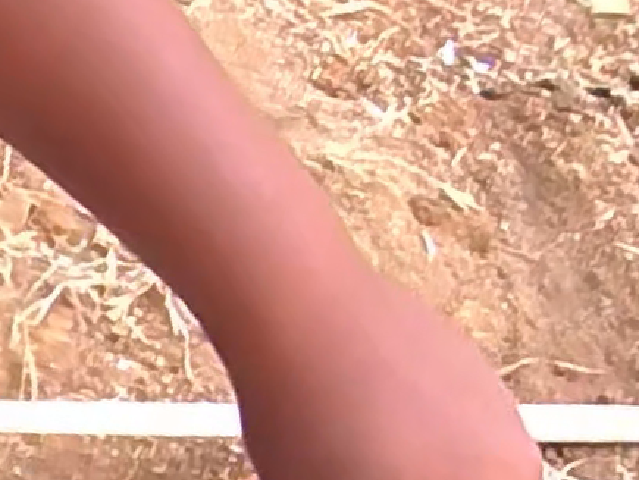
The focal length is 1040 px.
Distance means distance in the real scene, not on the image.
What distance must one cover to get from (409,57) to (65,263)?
32.3cm

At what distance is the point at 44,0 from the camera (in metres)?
0.275

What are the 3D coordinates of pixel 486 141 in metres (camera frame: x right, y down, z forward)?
(0.128, -0.075, 0.791)

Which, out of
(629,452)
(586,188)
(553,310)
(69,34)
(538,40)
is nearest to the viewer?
(69,34)

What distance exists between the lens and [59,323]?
0.631m

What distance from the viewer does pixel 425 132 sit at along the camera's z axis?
2.528ft

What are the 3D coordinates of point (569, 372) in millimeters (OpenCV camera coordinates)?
(156, 83, 653)

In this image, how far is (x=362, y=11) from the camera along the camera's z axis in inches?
32.81

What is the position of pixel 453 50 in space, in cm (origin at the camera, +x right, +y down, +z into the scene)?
(11.0, -15.6, 84.9)

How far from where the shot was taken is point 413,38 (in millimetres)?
837

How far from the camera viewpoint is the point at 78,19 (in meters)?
0.276

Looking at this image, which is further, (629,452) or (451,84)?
(451,84)

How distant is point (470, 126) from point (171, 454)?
350 millimetres

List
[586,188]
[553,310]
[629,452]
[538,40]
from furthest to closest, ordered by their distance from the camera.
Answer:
[538,40]
[586,188]
[553,310]
[629,452]

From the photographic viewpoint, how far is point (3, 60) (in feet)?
0.915

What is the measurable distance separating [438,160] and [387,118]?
4.9 cm

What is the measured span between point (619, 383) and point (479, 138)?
0.225 metres

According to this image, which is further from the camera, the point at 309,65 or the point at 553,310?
the point at 309,65

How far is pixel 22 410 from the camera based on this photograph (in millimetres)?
556

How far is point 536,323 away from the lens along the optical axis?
68.5 cm

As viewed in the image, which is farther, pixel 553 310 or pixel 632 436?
pixel 553 310

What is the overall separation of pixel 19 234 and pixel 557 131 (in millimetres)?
405

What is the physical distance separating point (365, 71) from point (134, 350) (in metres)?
0.288
